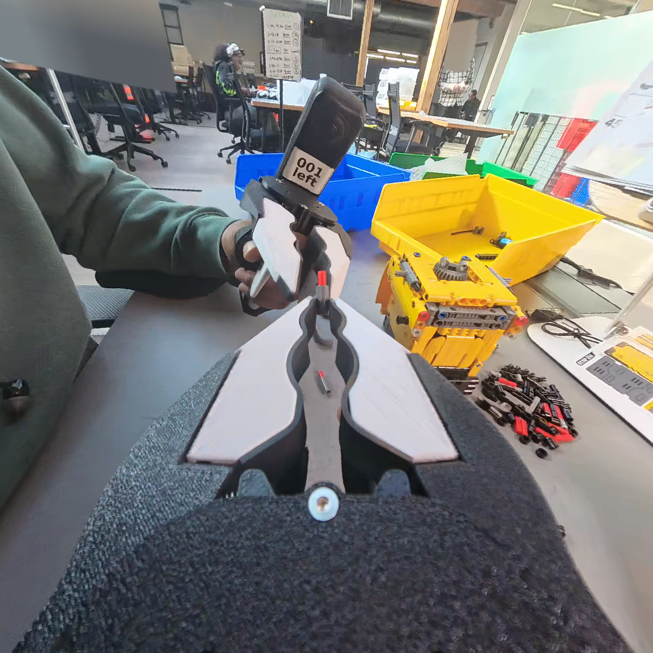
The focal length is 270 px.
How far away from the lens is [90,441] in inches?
7.96

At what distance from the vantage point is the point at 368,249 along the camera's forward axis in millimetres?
501

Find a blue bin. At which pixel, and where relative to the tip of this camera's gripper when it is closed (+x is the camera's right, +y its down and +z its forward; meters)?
[353,190], offset (0.048, -0.224, 0.329)

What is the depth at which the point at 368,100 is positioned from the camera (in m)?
3.662

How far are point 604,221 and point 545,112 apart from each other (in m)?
2.043

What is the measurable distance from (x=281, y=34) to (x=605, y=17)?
15.056ft

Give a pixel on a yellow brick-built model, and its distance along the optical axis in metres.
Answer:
(449, 311), 0.204 metres

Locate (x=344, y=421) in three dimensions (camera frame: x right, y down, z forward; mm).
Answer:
(5, 26, 74)

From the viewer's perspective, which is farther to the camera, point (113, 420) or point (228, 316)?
point (228, 316)

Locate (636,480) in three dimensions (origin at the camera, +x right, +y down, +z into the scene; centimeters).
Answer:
(24.7, 12.3, 21.8)

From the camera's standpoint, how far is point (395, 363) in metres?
0.091

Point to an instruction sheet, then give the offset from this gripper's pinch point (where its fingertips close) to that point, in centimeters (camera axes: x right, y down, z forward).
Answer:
(618, 371), offset (31.5, 6.3, 14.3)

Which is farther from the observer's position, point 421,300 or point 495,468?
point 421,300

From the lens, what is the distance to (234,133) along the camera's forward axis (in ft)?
10.978

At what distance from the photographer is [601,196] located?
0.908 ft

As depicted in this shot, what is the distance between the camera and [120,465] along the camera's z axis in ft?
0.631

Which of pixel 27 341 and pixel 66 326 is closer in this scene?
pixel 27 341

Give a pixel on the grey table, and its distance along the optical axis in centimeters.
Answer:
(159, 353), 27.1 centimeters

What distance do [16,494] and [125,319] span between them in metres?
0.173

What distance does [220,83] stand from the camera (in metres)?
3.066

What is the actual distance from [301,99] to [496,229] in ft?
8.487
